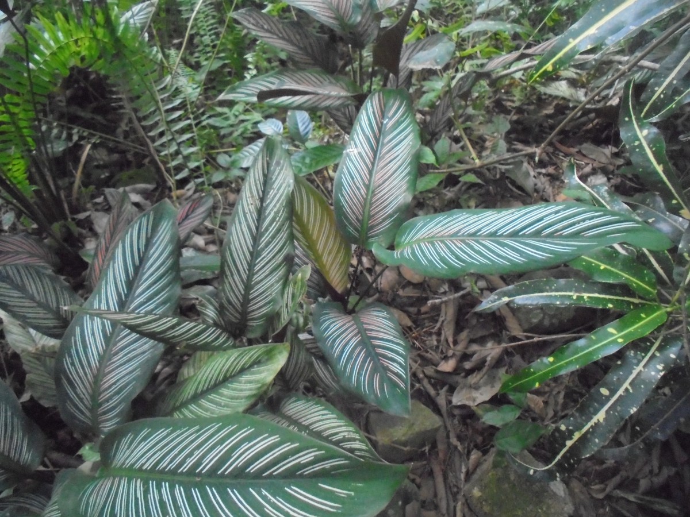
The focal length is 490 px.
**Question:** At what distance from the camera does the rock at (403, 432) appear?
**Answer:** 55.7 cm

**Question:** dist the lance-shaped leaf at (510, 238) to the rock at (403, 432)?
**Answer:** 27.0 cm

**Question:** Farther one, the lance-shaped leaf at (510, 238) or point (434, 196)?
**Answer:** Point (434, 196)

